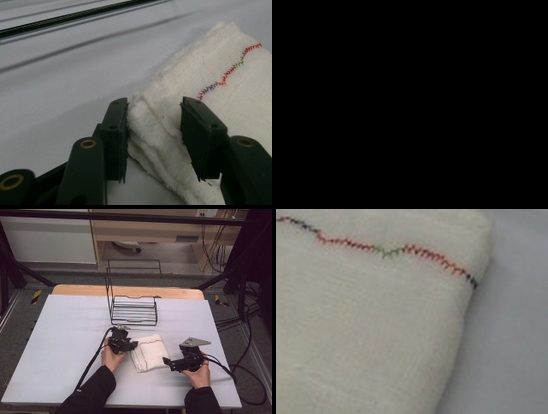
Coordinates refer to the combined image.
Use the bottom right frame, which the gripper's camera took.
Q: Which is the more faraway one, the towel seen at column 320, row 378 or pixel column 510, row 279? Tell me briefly.
A: That's pixel column 510, row 279.
Q: Which is the more faraway one, pixel column 540, row 209 or pixel column 483, row 355? Tell me briefly.
A: That's pixel column 540, row 209.
Q: Which is the more faraway one, pixel column 463, row 367 or pixel column 328, row 380? Tell me briefly.
A: That's pixel column 463, row 367.
Q: I'm checking: pixel column 299, row 246 further than 3 inches from the camera? Answer yes or no.
A: yes
